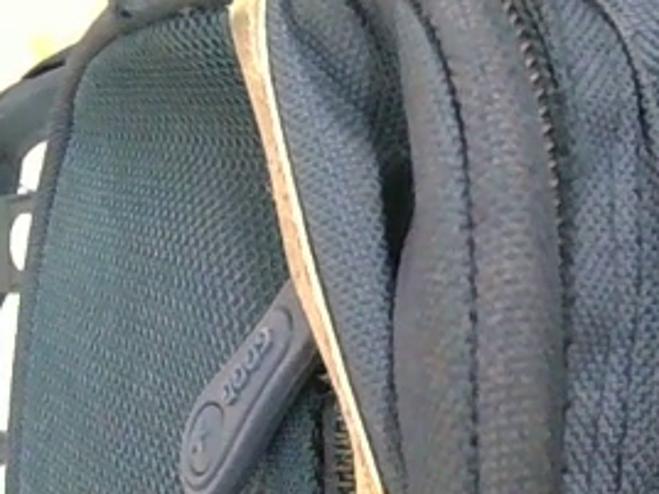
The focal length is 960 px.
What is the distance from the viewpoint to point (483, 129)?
7.5cm

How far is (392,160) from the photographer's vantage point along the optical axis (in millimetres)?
93

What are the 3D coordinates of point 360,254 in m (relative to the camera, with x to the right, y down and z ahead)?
(0.003, 0.001, 0.093)

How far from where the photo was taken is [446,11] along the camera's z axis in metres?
0.081

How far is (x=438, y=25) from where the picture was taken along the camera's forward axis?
81 millimetres

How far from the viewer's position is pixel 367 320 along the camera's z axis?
0.294ft

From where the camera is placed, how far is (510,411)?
67mm

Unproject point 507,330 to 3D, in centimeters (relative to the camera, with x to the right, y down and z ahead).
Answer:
(1.3, 0.6, 6.9)

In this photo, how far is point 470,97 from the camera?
0.076 m

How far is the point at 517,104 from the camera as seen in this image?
7.5 cm

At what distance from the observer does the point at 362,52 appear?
9.6cm

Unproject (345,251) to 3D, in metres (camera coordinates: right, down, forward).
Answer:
(0.002, 0.001, 0.094)
